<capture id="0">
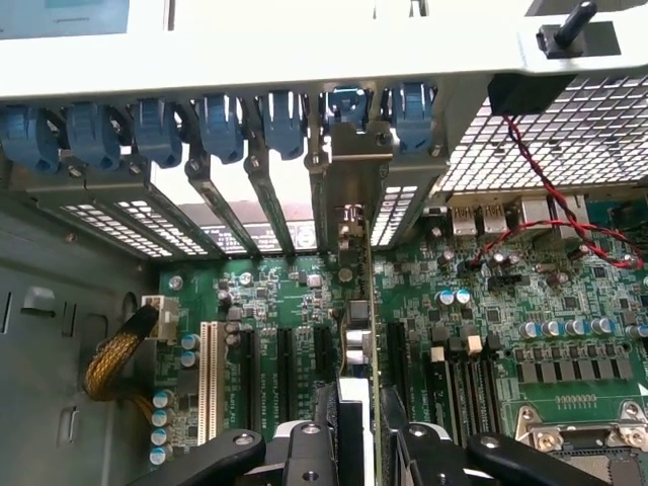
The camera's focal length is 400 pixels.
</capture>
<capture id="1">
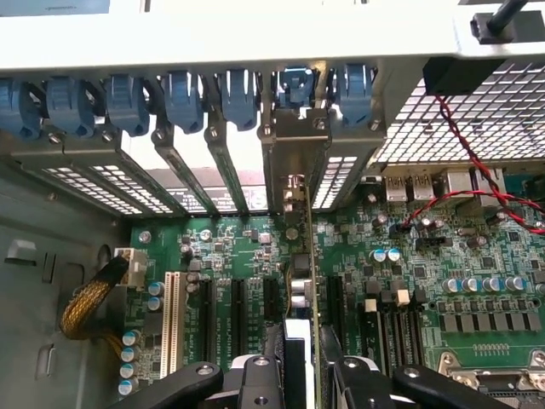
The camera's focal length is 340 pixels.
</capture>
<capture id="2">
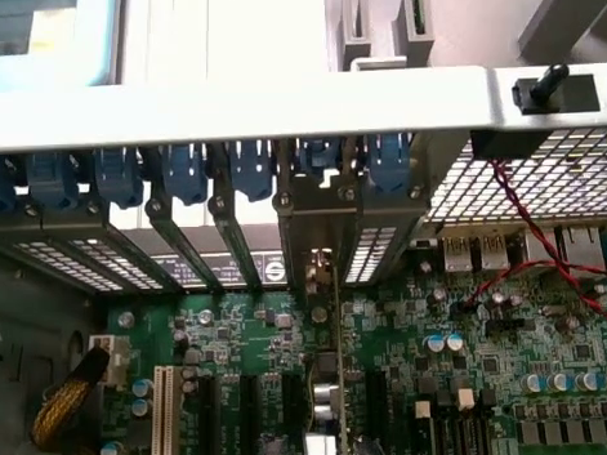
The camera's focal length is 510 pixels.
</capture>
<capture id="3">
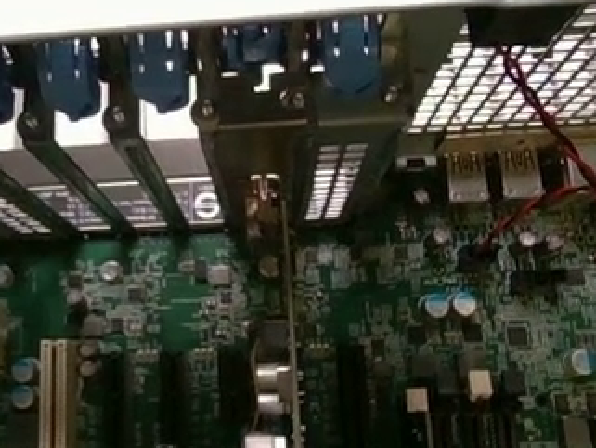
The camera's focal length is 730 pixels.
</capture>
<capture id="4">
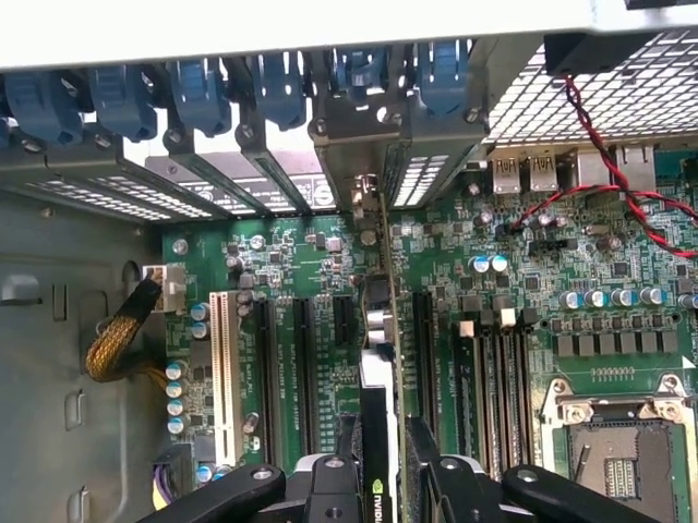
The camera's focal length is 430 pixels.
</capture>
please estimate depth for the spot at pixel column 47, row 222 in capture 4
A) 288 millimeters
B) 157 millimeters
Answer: B
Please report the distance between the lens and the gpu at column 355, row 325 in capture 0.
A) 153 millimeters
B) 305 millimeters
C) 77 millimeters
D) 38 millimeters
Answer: A
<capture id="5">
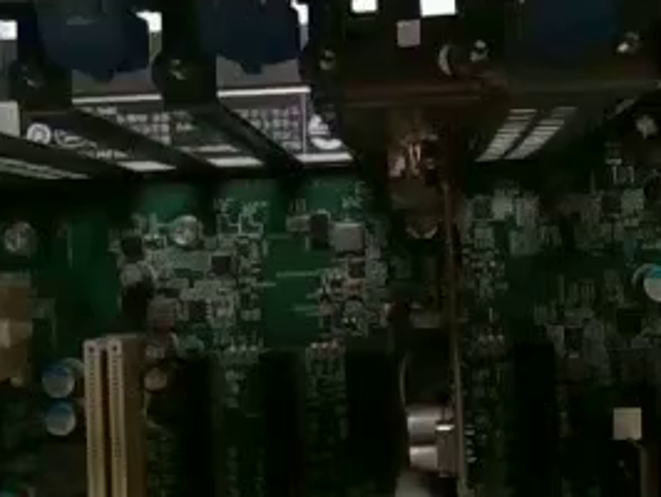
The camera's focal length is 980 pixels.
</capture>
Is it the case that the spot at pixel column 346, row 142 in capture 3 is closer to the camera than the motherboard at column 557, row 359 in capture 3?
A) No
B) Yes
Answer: B
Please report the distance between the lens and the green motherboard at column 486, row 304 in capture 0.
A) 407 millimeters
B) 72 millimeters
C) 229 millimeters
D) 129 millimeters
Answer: C
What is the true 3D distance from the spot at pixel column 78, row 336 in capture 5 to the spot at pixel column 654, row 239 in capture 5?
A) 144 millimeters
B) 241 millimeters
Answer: A
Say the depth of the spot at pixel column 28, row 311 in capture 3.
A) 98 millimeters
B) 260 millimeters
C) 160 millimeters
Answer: B
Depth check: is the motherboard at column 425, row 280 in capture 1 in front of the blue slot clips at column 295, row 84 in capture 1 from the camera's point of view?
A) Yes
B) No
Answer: B
